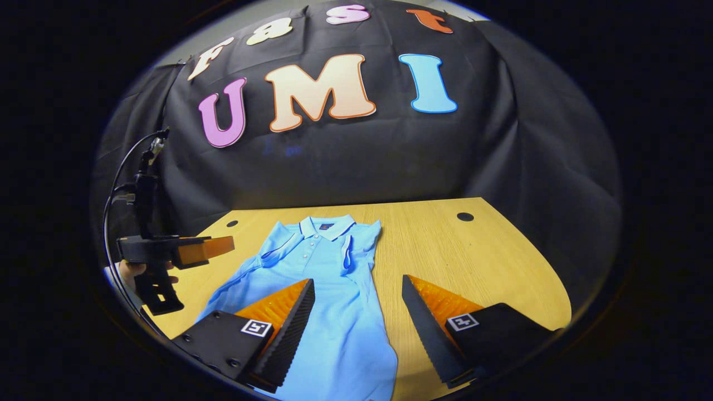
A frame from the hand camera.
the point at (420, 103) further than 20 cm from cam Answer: yes
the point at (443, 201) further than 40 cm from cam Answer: yes
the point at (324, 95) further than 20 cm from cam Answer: yes
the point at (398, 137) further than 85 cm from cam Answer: no
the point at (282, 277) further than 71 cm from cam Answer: no
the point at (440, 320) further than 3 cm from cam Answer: yes
